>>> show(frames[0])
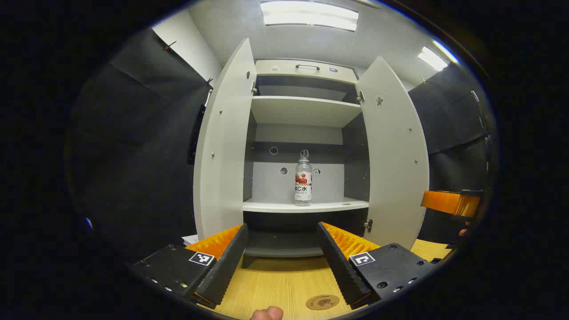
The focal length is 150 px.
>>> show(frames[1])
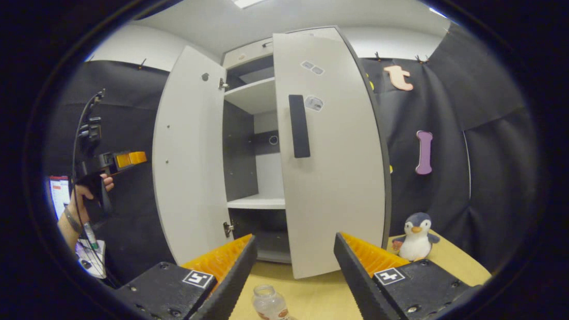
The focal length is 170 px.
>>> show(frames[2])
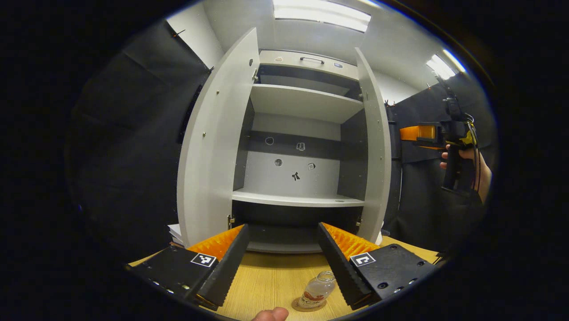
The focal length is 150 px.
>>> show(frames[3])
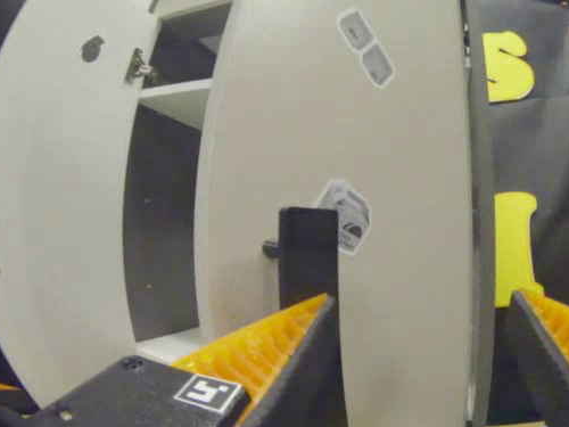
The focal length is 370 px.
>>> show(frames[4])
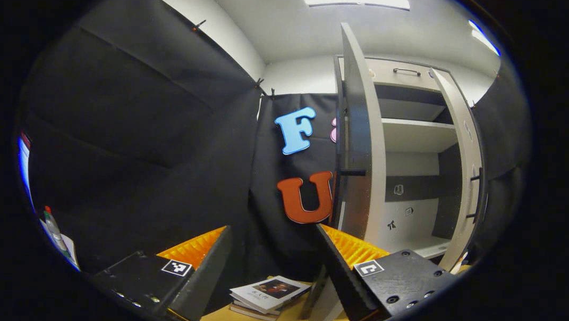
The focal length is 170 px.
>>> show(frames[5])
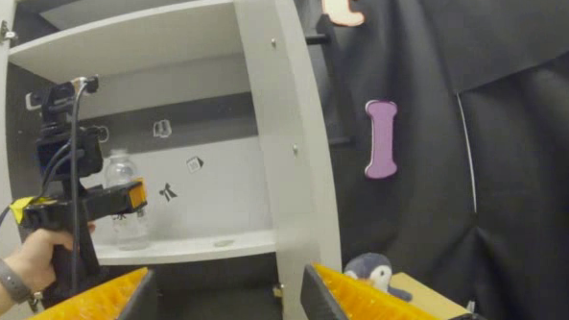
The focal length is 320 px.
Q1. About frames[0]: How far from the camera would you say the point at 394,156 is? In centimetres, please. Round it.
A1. 32 cm.

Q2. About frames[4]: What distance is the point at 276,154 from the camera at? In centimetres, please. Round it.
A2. 105 cm.

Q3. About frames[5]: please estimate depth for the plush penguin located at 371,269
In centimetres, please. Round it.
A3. 53 cm.

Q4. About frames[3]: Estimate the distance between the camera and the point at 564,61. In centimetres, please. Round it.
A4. 64 cm.

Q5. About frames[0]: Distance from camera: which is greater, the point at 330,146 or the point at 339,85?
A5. The point at 330,146.

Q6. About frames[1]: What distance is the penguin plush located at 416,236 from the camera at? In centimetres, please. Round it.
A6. 35 cm.

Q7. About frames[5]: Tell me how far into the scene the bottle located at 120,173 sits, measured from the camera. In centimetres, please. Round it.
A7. 48 cm.

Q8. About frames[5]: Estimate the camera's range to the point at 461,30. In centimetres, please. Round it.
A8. 86 cm.

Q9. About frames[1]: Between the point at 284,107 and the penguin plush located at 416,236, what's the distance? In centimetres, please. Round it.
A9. 59 cm.

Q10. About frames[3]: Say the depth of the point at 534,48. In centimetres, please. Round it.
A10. 70 cm.

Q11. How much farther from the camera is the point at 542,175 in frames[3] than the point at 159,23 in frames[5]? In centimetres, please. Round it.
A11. 20 cm.

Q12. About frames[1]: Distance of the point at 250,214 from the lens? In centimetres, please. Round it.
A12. 66 cm.

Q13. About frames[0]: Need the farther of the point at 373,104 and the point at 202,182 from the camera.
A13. The point at 373,104.

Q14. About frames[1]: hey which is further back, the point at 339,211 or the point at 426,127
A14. The point at 426,127.

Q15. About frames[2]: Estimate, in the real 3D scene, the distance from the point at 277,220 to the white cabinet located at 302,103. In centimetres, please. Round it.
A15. 63 cm.

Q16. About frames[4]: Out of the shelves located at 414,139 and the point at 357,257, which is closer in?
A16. The point at 357,257.

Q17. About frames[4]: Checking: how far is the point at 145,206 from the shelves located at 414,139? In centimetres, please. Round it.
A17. 96 cm.

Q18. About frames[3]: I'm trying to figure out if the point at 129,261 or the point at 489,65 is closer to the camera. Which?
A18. The point at 129,261.

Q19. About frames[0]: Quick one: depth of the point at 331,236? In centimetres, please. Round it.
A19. 11 cm.

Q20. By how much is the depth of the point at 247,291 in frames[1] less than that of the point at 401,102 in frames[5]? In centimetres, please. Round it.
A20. 65 cm.

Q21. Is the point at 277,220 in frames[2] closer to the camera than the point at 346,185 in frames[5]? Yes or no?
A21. Yes.

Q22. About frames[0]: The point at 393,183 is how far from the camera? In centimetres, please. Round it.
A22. 32 cm.

